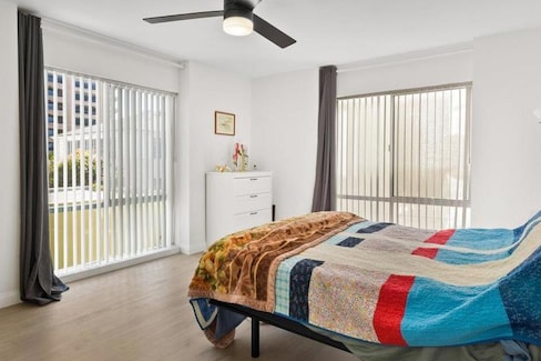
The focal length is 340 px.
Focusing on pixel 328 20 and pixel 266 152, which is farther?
pixel 266 152

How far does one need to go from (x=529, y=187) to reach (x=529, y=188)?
1 cm

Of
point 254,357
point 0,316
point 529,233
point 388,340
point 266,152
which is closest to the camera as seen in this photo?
point 388,340

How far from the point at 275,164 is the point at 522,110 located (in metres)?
3.15

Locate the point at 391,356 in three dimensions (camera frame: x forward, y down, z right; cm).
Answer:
(153, 76, 53)

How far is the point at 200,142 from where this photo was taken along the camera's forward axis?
186 inches

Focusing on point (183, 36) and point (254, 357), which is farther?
point (183, 36)

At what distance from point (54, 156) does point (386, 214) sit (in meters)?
3.95

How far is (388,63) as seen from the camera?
14.4ft

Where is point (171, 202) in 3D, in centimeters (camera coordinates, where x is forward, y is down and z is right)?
(470, 30, -135)

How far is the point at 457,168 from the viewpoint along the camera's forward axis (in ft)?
13.3

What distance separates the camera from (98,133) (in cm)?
378

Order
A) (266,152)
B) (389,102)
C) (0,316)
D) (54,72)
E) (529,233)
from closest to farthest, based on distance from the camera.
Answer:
(529,233), (0,316), (54,72), (389,102), (266,152)

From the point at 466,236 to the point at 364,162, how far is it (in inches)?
90.5

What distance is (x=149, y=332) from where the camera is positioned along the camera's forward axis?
259 cm

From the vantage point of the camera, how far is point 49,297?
10.3ft

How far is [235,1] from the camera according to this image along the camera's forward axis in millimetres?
2243

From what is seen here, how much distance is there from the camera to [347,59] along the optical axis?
4.49 meters

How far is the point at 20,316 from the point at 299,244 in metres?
2.41

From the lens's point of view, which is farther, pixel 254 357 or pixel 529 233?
pixel 254 357

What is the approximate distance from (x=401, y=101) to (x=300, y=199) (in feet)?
6.33

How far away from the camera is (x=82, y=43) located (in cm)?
359

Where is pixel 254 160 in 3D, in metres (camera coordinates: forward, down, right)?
(5.56, -0.33, -0.26)
